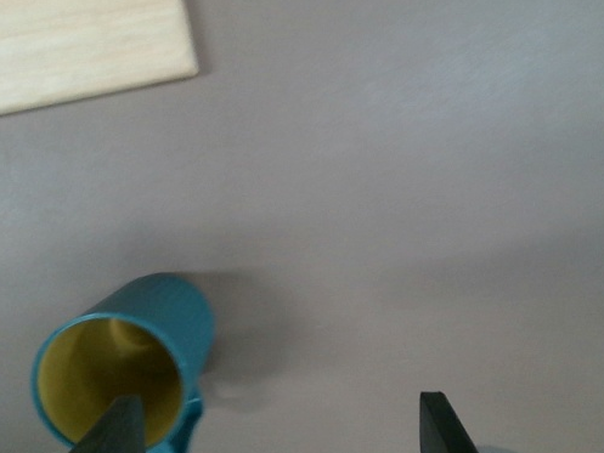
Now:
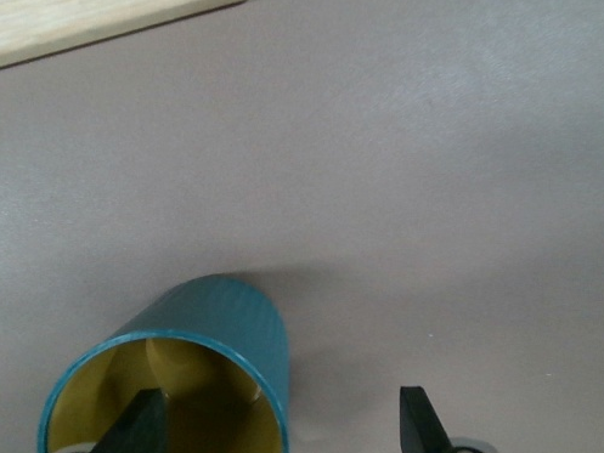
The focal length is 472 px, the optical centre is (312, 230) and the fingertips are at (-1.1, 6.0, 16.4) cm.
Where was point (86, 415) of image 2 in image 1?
[64, 368]
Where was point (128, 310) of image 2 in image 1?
[98, 294]
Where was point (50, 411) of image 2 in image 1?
[38, 363]
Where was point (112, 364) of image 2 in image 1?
[83, 332]
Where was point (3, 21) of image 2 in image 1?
[17, 84]
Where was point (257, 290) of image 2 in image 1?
[192, 288]
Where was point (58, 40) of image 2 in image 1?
[56, 99]
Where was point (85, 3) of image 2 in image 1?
[76, 75]
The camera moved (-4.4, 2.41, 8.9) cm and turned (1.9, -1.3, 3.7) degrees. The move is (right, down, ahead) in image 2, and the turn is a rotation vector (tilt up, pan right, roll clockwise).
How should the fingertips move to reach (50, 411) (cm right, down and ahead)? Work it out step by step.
Same point in image 1: (38, 363)
Lens distortion: small, but the parallax is too slight for a reliable depth
Estimated depth ≈ 14.9 cm
Right of the camera ≈ -8.4 cm
Down from the camera ≈ 5.8 cm
Offset = (right, down, depth) − fingertips = (-8.4, 5.8, 14.9) − (-1.1, 6.0, 16.4) = (-7.3, -0.2, -1.5) cm
Would closing now pinch that exact spot? no
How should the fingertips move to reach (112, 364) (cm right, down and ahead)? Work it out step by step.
Same point in image 1: (83, 332)
Lens distortion: small
With the camera's turn undone = (83, 332) rotated by (-1.9, 1.3, -3.7) degrees = (102, 362)
Shift in x = 102 − 112 = -10 px
Pixels from centre = 102 − 312 = -210 px
Depth = (focal length × move right − pixels from centre × move ahead) / shift = (472 × (-4.4) − (-210) × 8.9) / (-10) = (-2076.8 − (-1869)) / (-10) = -207.8 / (-10) = 20.8 cm
Right of the camera ≈ -8.9 cm
Down from the camera ≈ 6.0 cm
Offset = (right, down, depth) − fingertips = (-8.9, 6.0, 20.8) − (-1.1, 6.0, 16.4) = (-7.8, 0.0, 4.4) cm
Would closing now pinch that exact spot? no
